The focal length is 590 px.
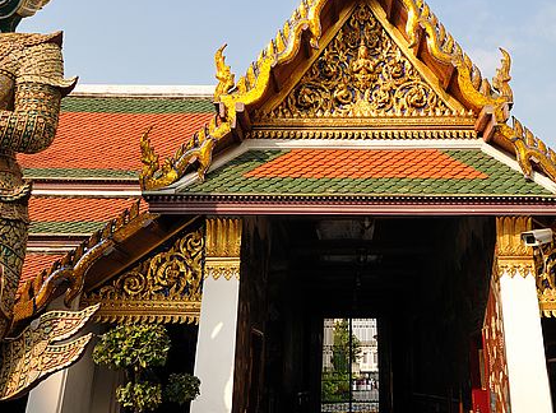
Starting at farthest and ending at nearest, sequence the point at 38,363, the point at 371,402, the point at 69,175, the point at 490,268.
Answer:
1. the point at 371,402
2. the point at 69,175
3. the point at 490,268
4. the point at 38,363

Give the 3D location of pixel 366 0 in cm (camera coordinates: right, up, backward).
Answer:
(104, 241, -669)

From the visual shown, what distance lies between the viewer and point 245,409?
6265 millimetres

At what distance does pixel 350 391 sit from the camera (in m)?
16.0

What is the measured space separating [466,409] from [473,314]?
1.57m

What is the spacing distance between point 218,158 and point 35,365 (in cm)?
246

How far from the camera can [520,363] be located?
5337 millimetres

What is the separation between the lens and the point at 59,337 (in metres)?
5.04

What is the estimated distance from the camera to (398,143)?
635 centimetres

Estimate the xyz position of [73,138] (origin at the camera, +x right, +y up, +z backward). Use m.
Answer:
(-3.27, 1.14, -10.15)

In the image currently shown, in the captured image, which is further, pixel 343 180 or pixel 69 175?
pixel 69 175

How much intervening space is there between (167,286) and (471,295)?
3510 millimetres

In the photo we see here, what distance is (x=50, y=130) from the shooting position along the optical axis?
16.8ft

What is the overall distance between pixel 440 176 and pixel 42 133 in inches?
139

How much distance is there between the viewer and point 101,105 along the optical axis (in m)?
11.0

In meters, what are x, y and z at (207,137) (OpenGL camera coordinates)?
(-0.68, 0.71, -6.03)

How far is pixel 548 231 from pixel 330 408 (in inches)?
765

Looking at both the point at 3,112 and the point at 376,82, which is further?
the point at 376,82

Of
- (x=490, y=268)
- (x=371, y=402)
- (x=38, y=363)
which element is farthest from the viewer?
(x=371, y=402)

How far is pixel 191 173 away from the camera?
19.4 feet

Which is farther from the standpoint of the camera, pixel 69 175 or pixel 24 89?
pixel 69 175

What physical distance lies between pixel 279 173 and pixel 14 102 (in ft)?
7.71

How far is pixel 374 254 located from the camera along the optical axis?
10494mm
